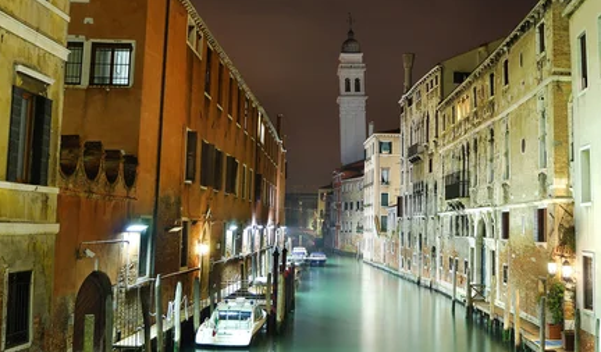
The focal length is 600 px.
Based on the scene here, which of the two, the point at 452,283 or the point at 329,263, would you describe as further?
the point at 329,263

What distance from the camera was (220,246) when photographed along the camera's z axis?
20608 mm

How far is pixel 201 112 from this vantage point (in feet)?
57.4

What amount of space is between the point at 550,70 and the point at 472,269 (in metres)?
10.7

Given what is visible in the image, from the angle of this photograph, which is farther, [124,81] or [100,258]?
[124,81]

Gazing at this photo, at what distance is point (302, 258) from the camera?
47928 mm

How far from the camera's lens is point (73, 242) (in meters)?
9.95

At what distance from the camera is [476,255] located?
22.8 m

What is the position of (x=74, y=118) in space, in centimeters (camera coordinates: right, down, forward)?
(-499, -126, 1339)

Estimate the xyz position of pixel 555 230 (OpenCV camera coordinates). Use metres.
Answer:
(6.24, 1.33, 14.40)

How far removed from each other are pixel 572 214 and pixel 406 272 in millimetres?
23643

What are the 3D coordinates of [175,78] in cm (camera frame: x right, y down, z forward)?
(-312, -244, 1515)

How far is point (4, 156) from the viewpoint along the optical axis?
8.17 metres

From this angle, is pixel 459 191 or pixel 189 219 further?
pixel 459 191

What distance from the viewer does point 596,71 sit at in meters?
12.3

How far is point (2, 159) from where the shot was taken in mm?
8098

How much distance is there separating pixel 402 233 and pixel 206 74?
24037 millimetres

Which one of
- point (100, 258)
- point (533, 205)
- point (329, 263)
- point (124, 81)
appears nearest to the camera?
point (100, 258)

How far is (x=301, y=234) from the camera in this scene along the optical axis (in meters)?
75.4

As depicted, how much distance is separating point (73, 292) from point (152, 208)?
4014mm

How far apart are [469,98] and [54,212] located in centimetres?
1869

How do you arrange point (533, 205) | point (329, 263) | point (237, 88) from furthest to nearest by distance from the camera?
point (329, 263), point (237, 88), point (533, 205)

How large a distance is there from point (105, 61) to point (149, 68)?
0.97 meters
